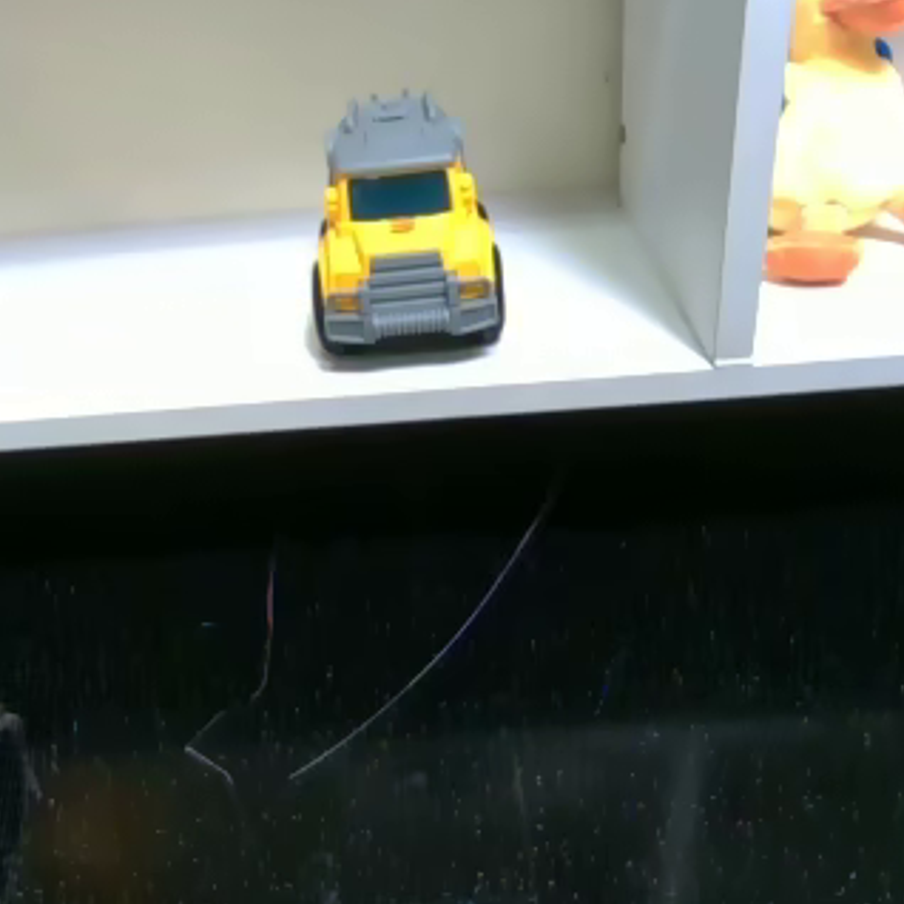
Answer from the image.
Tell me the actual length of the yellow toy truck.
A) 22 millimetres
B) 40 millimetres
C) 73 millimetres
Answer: C
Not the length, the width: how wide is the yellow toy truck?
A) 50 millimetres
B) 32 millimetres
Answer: A
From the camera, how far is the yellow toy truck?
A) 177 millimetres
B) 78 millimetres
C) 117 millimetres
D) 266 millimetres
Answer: D
